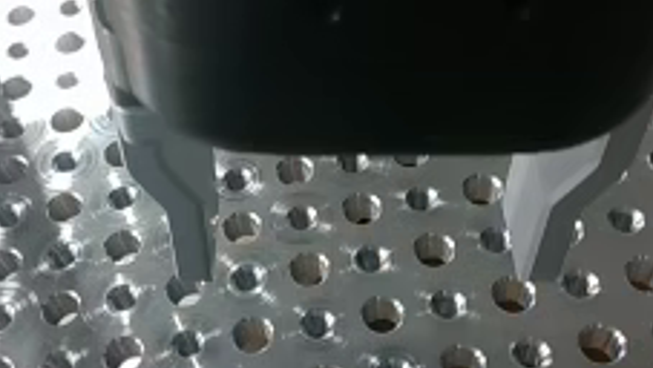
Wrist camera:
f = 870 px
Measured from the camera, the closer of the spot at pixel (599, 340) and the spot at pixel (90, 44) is the spot at pixel (599, 340).
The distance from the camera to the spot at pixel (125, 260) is 20.7 centimeters.
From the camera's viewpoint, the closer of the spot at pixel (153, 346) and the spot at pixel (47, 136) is the spot at pixel (153, 346).
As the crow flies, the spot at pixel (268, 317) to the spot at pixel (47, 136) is 8.2 centimeters.
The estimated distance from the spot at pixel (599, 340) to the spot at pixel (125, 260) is 10.9 centimeters.
